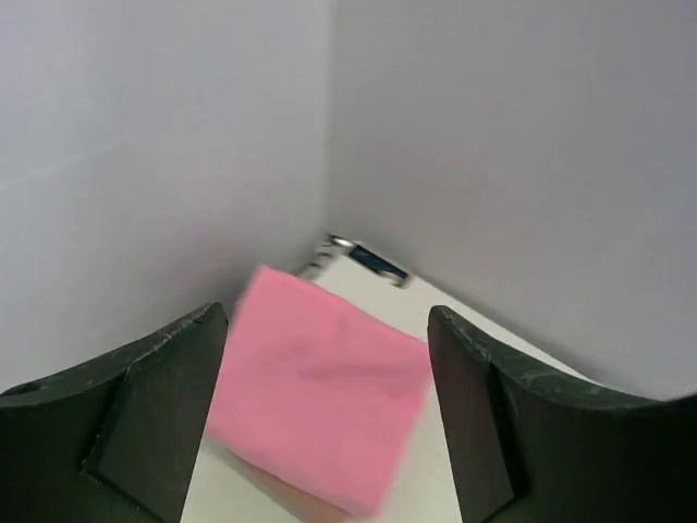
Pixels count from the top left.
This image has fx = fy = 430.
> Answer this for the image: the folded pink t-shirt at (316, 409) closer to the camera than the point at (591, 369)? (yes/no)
yes
